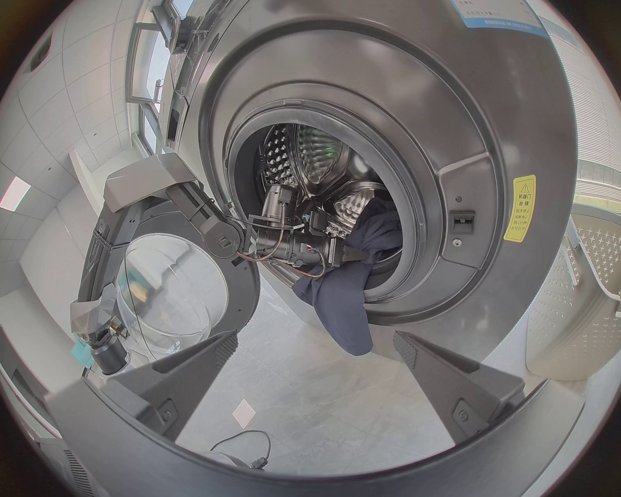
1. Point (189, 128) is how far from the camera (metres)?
Approx. 0.218 m.
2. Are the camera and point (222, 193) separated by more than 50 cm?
No.
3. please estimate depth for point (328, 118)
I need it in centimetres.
Approx. 11.8 cm.
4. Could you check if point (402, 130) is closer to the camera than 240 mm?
Yes.
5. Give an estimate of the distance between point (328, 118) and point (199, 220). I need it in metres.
Approx. 0.204 m.
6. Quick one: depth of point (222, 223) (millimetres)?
Approx. 213 mm.
